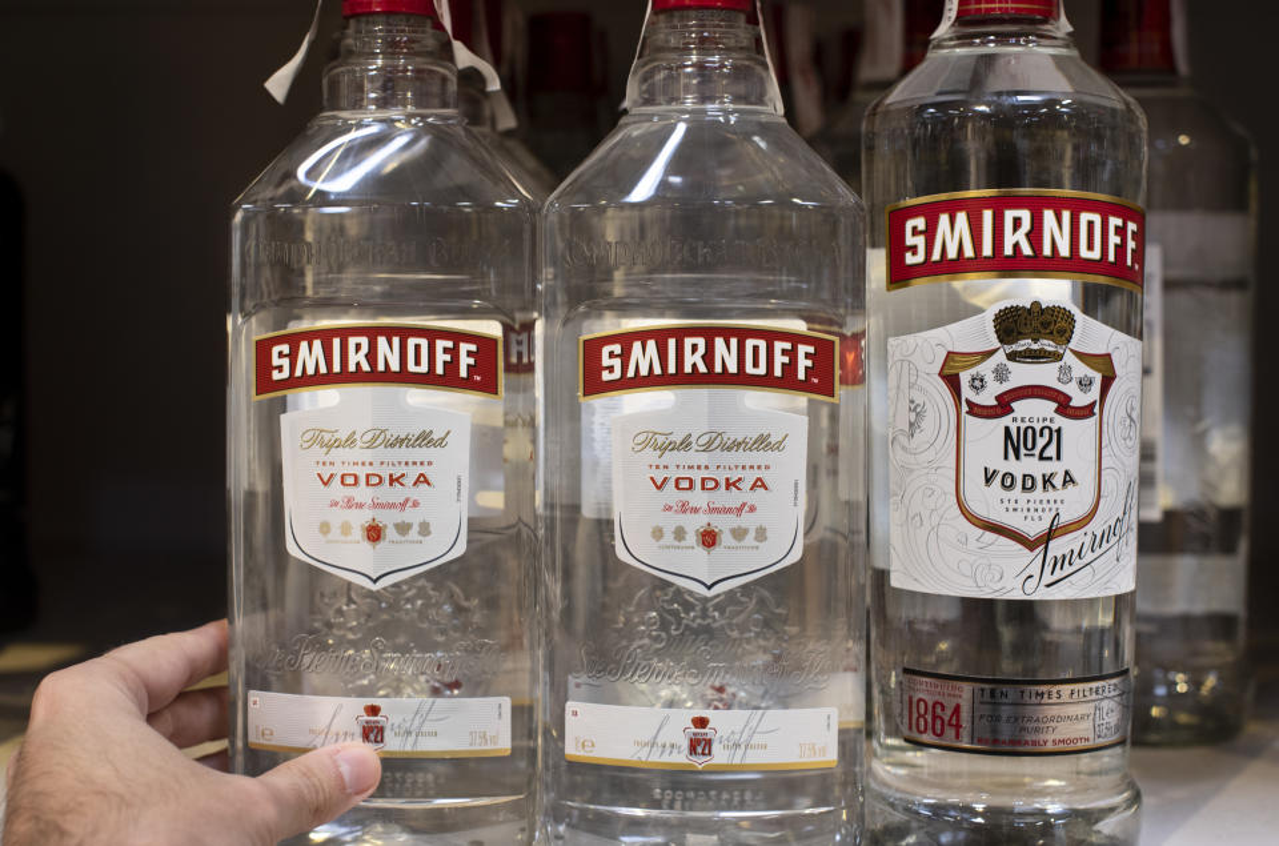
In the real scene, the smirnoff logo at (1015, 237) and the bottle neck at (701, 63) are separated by eleven centimetres, point to point.
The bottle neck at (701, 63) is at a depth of seventy centimetres.
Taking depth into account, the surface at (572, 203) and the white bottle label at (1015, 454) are sixteen centimetres apart.
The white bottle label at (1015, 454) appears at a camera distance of sixty-eight centimetres.
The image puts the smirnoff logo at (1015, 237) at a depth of sixty-eight centimetres.
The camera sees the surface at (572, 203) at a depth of sixty-nine centimetres.
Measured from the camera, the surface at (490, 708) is sixty-eight centimetres away.
